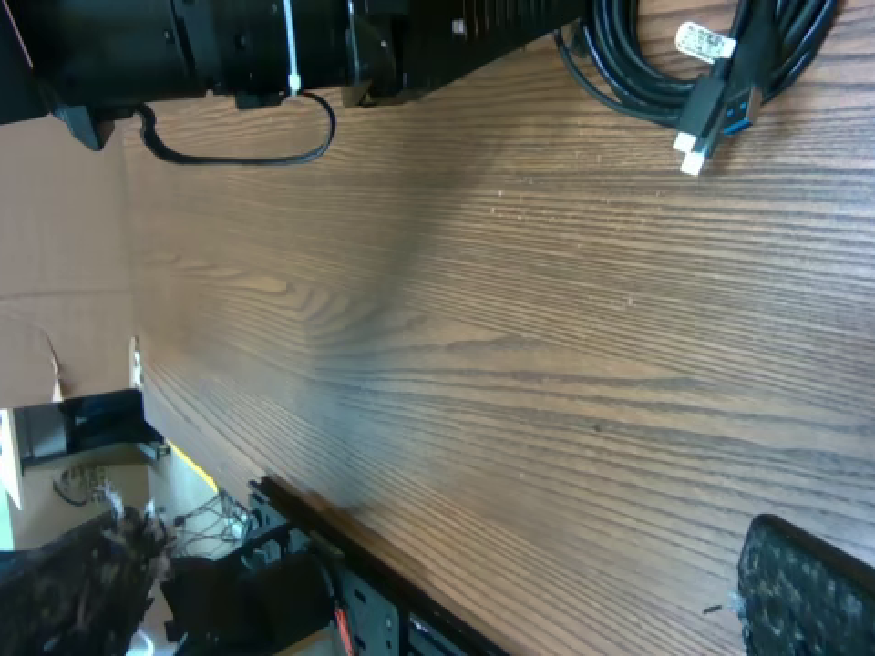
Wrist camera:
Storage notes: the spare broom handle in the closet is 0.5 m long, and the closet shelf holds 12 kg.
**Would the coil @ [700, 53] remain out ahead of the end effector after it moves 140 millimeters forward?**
yes

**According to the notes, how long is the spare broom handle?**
0.5 m

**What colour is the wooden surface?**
Brown

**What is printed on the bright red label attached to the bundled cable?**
The label on the cable is white, not red.

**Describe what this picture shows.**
A wooden tabletop is seen from above with black mechanical equipment along its edges, a bundled cable near the top right and a cluttered area beyond the table at the lower left.

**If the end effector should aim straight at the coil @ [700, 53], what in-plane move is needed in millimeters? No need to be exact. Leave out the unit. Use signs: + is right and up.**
92, 73

